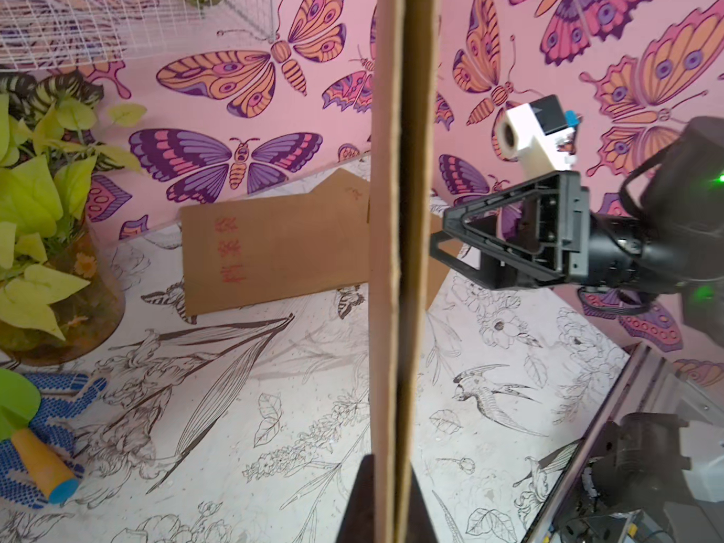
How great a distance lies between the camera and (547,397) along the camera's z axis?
560 millimetres

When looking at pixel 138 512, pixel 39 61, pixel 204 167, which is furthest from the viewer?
pixel 204 167

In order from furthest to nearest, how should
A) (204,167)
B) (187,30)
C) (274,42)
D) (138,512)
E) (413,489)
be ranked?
(204,167) > (274,42) > (187,30) > (138,512) > (413,489)

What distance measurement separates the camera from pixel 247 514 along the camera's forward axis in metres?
0.418

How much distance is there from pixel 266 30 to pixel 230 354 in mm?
490

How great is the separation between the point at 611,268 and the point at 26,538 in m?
0.605

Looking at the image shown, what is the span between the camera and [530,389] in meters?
0.566

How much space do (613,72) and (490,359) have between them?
46.7cm

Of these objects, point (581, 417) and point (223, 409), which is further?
point (581, 417)

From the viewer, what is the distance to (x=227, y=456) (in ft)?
1.483

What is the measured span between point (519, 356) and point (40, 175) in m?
0.690

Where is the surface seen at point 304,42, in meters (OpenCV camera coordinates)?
(-0.102, -0.388, 0.657)

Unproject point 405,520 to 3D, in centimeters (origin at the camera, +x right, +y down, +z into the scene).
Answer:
(0.8, 4.4, 6.6)

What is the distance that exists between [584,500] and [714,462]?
17.6 cm

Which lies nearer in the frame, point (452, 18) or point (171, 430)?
point (171, 430)

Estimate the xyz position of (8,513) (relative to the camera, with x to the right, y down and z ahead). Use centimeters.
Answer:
(-36.7, 23.7, 39.3)

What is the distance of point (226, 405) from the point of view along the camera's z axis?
0.490m

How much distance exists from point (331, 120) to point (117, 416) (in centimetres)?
63.7

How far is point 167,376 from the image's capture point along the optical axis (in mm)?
503

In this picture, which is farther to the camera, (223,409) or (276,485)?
(223,409)

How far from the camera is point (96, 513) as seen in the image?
40.2cm

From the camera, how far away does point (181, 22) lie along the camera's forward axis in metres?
0.522

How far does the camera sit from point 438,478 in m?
0.466
